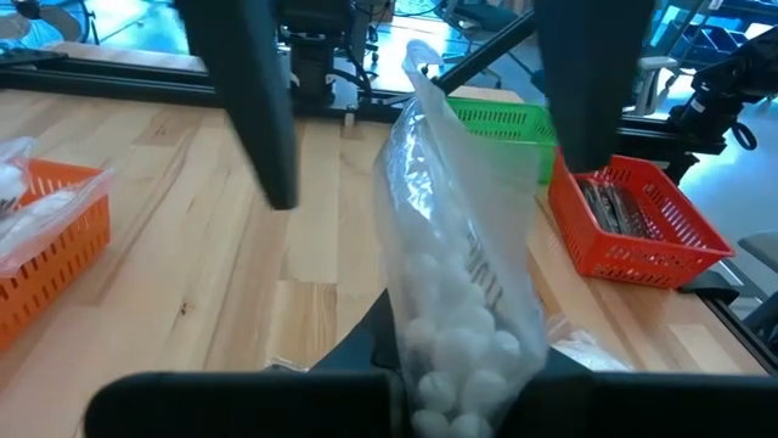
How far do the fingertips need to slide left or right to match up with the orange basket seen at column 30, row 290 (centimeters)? Left: 23.0 centimeters
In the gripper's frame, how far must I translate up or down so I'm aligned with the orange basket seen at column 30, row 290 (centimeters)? Down: 6.4 centimeters
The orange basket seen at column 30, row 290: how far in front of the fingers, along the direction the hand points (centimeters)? 11.1 centimeters
